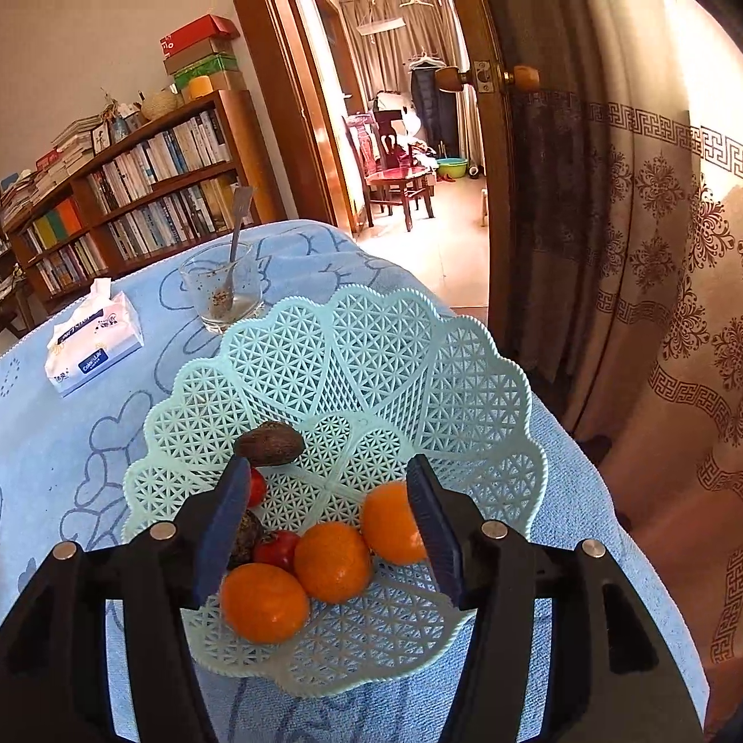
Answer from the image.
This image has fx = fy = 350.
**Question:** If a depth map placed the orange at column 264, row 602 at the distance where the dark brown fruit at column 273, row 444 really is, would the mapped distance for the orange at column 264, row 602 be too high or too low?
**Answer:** too high

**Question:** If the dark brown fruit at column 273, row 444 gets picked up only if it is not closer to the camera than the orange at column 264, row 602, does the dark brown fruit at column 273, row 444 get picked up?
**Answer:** yes

